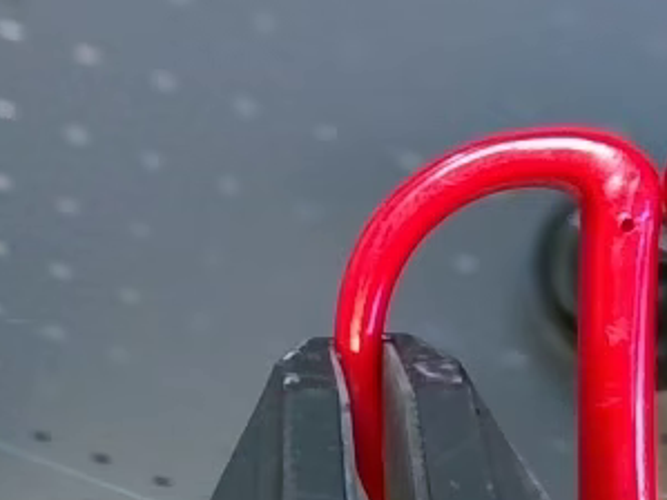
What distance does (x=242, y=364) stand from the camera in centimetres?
27.7

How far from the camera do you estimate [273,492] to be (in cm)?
8.9

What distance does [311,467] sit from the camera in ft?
0.301

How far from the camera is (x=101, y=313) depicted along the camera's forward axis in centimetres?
28.0

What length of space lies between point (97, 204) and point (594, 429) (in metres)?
0.187

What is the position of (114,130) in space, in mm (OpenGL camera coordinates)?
(-63, 34, -253)

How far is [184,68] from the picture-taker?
24.1 centimetres

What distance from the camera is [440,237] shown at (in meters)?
0.247

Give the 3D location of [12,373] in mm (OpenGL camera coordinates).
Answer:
(-111, -42, -297)

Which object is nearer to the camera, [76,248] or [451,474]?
[451,474]

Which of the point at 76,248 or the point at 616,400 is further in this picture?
the point at 76,248

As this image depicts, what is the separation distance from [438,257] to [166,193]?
8.1 cm

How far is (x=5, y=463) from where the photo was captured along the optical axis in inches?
12.40

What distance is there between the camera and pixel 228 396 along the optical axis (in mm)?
283

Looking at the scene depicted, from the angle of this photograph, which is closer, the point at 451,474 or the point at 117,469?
the point at 451,474

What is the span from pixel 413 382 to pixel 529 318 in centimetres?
14.9

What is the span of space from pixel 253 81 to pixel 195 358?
0.301 feet

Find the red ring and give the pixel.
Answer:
[369,295]
